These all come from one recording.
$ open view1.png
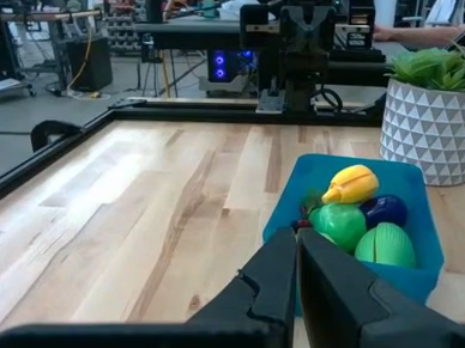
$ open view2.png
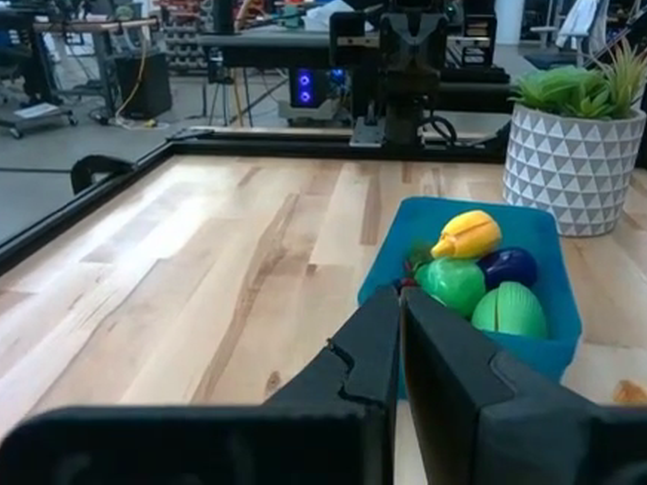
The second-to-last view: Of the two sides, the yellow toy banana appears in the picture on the right.
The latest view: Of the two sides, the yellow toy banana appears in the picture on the right.
